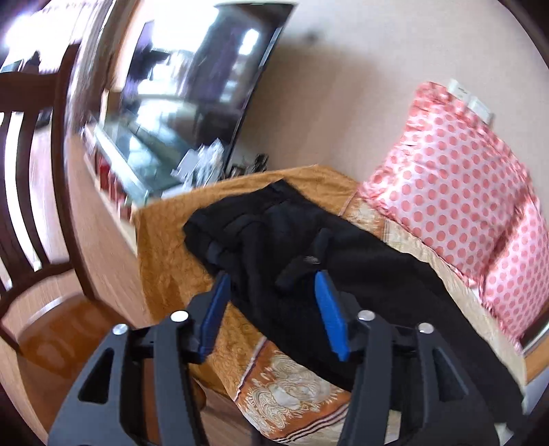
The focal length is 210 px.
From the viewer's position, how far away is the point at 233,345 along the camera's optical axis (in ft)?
0.546

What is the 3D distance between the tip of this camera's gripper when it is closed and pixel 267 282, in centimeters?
1.9

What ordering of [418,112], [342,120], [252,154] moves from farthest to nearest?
[252,154] → [342,120] → [418,112]

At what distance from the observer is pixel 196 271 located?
0.172 meters

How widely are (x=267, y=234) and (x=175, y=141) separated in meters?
0.895

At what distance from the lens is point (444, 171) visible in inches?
15.85

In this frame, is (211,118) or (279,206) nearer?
(279,206)

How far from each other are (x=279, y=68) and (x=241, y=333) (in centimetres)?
83.8

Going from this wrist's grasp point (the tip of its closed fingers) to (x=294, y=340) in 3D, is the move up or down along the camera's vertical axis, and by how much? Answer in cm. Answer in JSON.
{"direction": "down", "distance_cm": 4.6}

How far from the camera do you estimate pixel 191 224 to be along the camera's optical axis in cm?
17.3

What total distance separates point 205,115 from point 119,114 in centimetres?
123.6

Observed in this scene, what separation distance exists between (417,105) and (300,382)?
2.302 feet

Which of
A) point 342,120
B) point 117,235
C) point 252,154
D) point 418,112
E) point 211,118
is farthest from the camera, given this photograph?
point 117,235

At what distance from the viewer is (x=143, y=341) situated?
61 millimetres

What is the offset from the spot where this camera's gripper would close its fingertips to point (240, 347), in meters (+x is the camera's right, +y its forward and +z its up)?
(-0.029, 0.031, -0.074)

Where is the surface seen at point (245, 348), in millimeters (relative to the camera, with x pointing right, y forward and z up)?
(-24, 158, -107)

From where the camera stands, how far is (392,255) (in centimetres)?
25.9

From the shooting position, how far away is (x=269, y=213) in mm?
236

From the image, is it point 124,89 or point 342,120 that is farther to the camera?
point 124,89

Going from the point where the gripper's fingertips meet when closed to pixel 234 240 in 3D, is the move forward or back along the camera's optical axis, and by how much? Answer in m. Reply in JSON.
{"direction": "forward", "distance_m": 0.039}

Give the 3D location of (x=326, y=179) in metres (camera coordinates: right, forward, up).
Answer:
(0.127, 0.487, 0.107)

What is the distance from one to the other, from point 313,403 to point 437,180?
550mm

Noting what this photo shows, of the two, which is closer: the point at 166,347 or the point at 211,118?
the point at 166,347

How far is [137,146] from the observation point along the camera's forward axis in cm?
89.1

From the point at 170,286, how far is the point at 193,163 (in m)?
0.499

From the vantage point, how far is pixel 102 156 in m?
0.843

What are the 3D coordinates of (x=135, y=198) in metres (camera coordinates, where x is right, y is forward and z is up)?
(-0.549, 0.698, 0.100)
